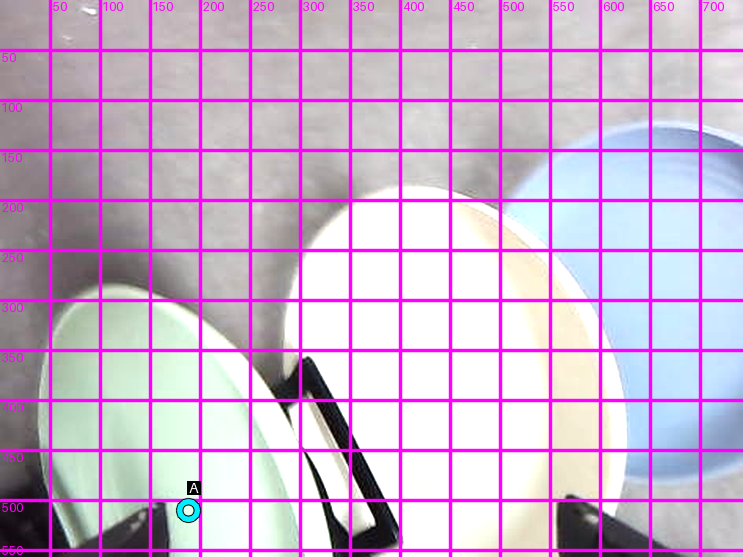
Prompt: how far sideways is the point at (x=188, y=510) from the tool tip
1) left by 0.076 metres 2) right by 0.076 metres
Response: 1

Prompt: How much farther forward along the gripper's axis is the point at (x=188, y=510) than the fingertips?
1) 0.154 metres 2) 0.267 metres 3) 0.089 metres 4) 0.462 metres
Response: 1

